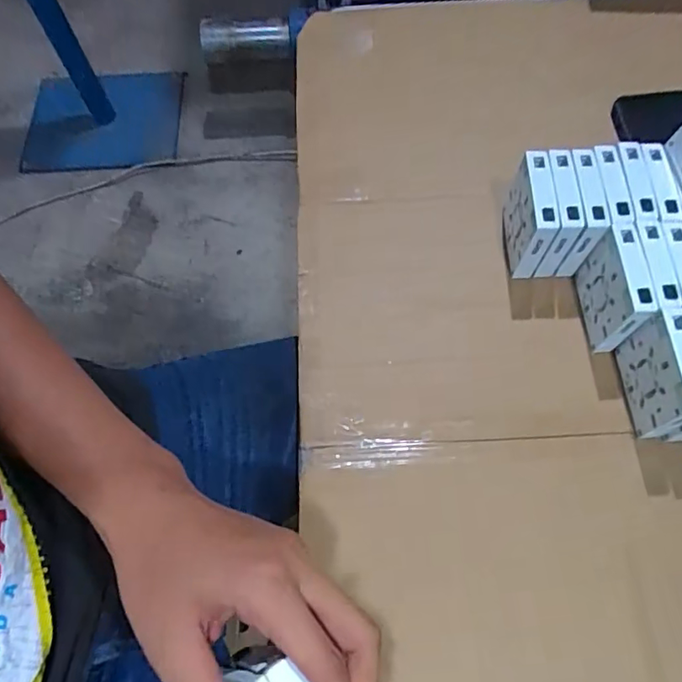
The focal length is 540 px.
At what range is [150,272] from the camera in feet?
4.75

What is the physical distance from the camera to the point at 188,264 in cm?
145.0

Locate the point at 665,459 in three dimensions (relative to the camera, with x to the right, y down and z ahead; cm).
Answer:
(28.4, 10.4, 46.3)

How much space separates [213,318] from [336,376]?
939 millimetres

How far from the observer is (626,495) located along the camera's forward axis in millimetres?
452

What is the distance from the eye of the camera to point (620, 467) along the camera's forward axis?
461mm

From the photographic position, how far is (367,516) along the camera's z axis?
0.46 metres

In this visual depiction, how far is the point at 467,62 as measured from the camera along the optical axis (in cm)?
77.1

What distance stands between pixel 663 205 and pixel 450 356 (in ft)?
0.75

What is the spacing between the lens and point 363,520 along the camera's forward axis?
45.5cm

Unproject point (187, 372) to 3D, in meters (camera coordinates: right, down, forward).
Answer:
(-0.144, 0.030, 0.511)

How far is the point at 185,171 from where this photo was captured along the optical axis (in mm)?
1553

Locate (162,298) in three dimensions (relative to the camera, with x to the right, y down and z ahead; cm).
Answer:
(-45.1, -10.8, 137.4)

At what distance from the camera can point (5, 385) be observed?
0.32m

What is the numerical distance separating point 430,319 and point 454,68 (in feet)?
1.46

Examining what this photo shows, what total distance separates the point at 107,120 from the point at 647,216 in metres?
1.53

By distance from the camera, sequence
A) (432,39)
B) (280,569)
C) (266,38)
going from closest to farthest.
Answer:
(280,569)
(432,39)
(266,38)

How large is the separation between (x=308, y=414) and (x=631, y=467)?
0.29 meters

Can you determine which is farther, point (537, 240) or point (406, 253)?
point (406, 253)

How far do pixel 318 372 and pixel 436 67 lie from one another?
556 mm

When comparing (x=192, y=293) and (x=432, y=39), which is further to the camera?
(x=192, y=293)

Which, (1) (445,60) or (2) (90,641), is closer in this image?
(2) (90,641)

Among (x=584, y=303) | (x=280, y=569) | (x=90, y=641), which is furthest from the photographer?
(x=584, y=303)
